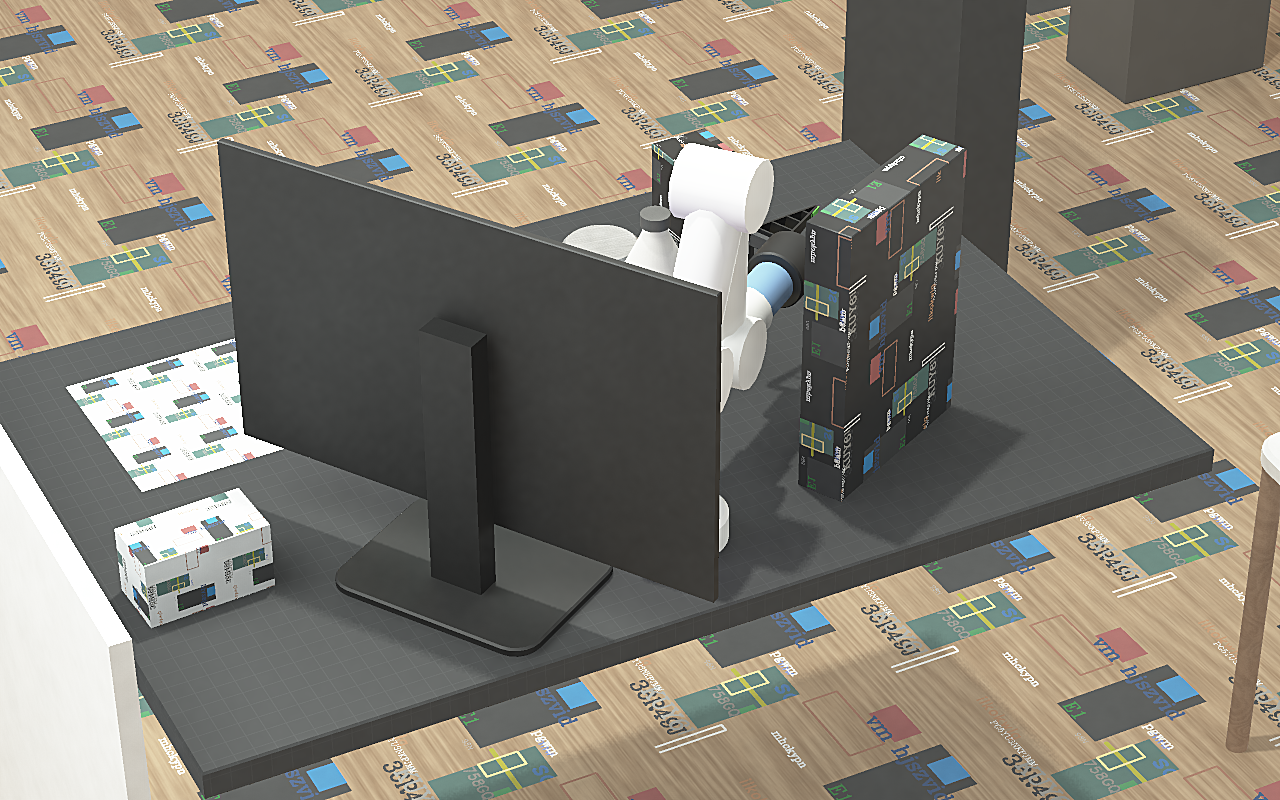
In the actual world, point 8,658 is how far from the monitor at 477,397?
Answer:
roughly 0.57 m
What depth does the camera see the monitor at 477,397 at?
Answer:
roughly 2.71 m
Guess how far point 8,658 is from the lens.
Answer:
roughly 2.93 m
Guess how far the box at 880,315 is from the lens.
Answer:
roughly 2.90 m
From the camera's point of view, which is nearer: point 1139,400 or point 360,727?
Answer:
point 360,727
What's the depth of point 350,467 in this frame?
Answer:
roughly 2.88 m
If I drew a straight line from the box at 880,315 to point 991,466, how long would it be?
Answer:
roughly 0.22 m
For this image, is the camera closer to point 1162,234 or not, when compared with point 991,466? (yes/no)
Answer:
no
